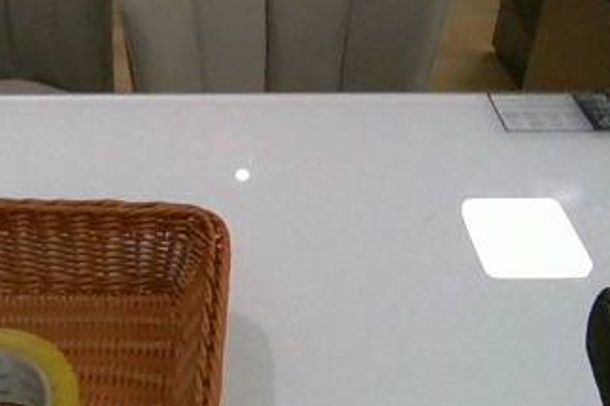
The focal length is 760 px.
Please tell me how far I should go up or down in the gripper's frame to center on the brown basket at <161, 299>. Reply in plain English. The gripper's vertical error to the brown basket at <161, 299>, expressed in its own frame, is 29.7 centimetres down.
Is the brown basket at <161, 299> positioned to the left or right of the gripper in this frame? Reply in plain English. The brown basket at <161, 299> lies to the gripper's left.
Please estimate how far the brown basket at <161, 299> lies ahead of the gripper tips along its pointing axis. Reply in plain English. The fingertips would come level with the brown basket at <161, 299> after a forward move of 33.1 centimetres.
